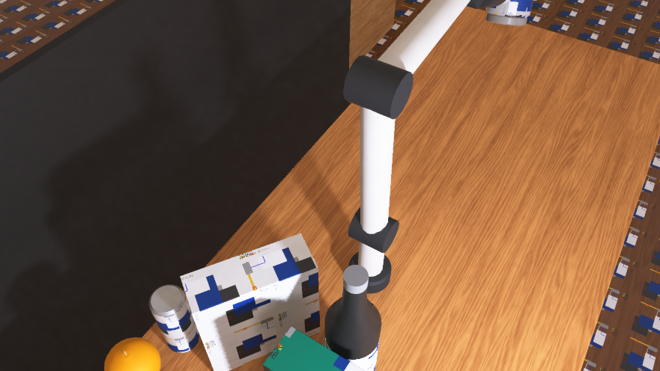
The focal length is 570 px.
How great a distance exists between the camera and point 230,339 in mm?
832

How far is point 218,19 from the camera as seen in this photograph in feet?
4.194

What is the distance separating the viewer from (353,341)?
725 mm

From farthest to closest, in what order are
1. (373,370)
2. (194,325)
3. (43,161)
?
(43,161)
(194,325)
(373,370)

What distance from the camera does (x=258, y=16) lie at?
4.618 ft

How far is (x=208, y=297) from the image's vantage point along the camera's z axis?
75.8cm

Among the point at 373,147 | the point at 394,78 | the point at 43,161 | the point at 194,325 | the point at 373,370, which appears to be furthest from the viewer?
the point at 43,161

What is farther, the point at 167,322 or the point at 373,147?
the point at 167,322

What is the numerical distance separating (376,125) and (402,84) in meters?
0.068

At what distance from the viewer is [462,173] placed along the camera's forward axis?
117.6 cm

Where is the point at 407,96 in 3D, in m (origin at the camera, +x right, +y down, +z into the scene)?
(0.092, -0.106, 0.669)

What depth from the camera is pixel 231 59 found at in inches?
54.50

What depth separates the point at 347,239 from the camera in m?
1.068

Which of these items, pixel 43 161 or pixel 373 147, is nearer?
pixel 373 147

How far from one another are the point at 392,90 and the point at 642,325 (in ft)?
5.902

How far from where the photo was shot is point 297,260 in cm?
79.6

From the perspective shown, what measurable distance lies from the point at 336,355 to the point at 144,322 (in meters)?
0.976

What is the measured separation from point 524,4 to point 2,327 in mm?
1161

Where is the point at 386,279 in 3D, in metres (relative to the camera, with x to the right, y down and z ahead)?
(0.098, 0.162, 0.975)

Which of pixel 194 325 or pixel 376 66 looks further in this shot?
pixel 194 325

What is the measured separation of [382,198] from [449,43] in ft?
2.652

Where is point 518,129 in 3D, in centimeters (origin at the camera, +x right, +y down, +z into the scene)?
(42.2, -12.6, 126.4)

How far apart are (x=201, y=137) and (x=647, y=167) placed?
101.3 centimetres
